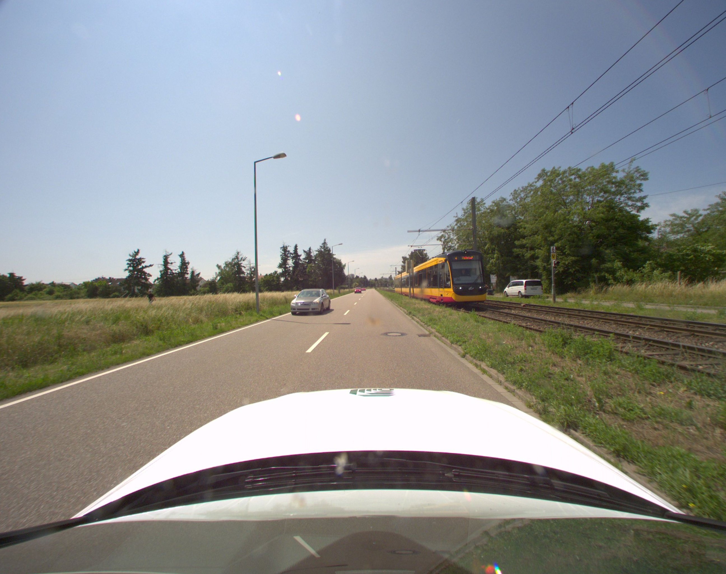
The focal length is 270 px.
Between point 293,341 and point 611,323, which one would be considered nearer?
point 293,341

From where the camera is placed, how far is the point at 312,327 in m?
10.6

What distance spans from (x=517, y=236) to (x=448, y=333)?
3225cm

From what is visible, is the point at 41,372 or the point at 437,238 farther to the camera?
the point at 437,238

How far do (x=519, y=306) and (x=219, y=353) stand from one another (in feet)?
55.1

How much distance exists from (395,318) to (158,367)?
9576 millimetres

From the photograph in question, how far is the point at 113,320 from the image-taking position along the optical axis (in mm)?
8946

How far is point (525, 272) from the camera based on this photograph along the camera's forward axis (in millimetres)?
33099

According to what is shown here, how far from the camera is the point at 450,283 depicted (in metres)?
16.4

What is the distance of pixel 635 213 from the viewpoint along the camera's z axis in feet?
80.4

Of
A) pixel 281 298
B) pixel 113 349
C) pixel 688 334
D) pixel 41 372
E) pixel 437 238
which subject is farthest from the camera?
pixel 437 238

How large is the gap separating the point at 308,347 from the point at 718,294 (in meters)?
21.8

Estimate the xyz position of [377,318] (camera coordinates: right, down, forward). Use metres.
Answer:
(0.46, 1.63, 13.58)

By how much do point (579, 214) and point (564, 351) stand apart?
25.6m

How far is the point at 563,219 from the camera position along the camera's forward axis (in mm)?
25592

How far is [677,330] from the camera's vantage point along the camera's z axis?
7451 mm

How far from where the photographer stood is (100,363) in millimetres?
5600

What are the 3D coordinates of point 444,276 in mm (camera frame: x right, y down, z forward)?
(4822, -555, 17253)

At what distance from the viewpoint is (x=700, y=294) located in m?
15.5

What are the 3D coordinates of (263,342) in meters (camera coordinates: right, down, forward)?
(-3.02, 1.64, 7.85)

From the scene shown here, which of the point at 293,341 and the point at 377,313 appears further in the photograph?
the point at 377,313

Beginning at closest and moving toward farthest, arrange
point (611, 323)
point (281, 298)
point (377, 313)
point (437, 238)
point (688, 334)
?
point (688, 334) → point (611, 323) → point (377, 313) → point (281, 298) → point (437, 238)

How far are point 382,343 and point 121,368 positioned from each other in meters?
5.71
